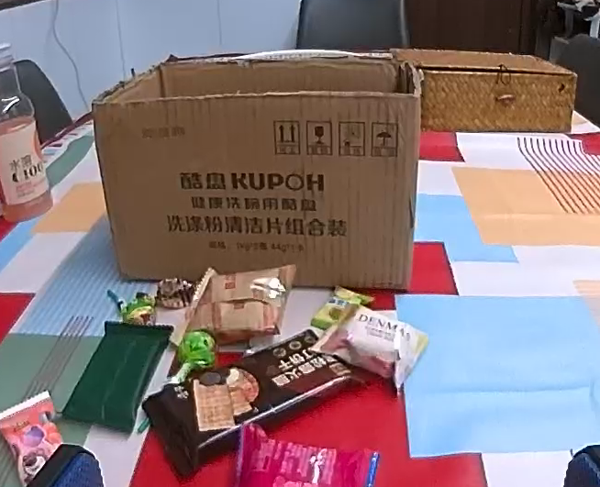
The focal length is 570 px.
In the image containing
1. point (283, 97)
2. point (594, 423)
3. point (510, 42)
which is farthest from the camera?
point (510, 42)

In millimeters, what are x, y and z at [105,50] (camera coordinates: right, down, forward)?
(-768, -761, 2045)

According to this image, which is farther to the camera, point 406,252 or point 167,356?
point 406,252

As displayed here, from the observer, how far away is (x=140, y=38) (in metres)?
2.194

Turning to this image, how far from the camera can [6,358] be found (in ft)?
1.229

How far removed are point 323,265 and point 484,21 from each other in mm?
2502

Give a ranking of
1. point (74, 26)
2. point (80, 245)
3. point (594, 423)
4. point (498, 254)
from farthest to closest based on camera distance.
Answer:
point (74, 26)
point (80, 245)
point (498, 254)
point (594, 423)

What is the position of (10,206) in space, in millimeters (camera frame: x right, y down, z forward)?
(-325, -45, 576)

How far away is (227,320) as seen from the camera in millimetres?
362

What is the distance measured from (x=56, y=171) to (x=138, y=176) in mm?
365

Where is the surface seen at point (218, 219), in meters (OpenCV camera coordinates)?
(-0.059, -0.018, 0.412)

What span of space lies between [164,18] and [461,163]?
1.867 m

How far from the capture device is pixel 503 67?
0.733m

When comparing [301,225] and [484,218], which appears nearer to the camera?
[301,225]

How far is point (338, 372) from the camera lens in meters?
0.329

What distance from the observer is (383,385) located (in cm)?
33.8

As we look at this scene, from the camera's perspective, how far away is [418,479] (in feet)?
0.893

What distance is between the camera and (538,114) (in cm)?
76.2

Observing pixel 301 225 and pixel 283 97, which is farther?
pixel 301 225

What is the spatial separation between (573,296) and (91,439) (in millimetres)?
364

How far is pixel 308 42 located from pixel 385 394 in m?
1.738

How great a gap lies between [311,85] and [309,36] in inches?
59.05

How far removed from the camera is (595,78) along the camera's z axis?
925mm
